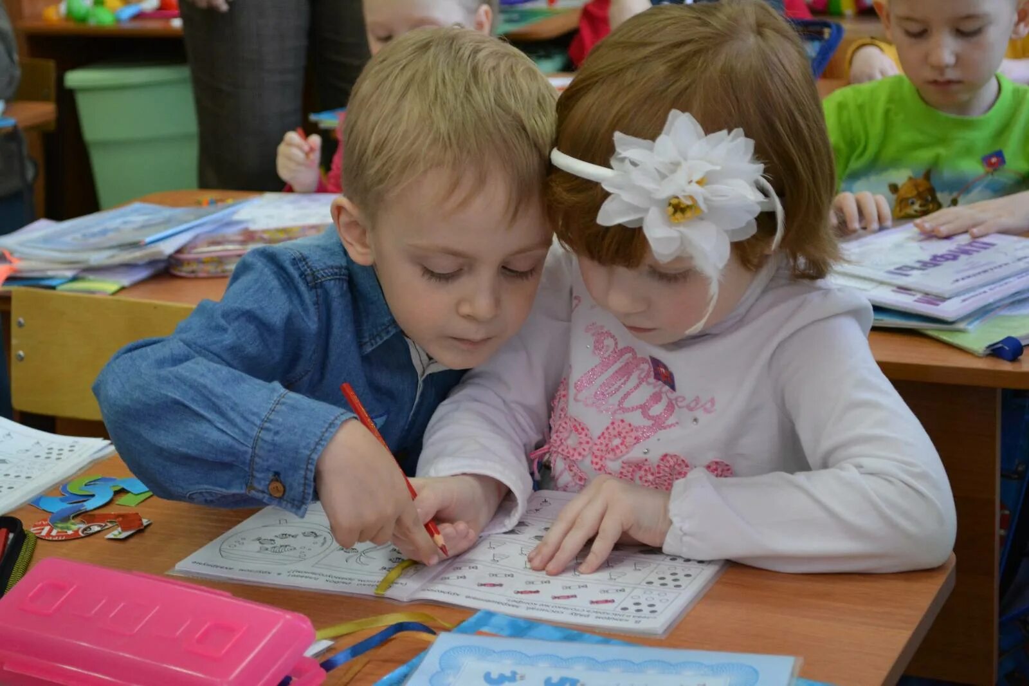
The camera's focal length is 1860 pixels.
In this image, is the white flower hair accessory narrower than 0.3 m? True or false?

True.

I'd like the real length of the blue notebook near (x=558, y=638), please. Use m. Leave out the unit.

0.29

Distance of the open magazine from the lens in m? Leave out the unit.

1.33

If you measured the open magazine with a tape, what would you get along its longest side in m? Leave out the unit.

0.37

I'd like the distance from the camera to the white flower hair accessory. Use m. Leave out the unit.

1.26

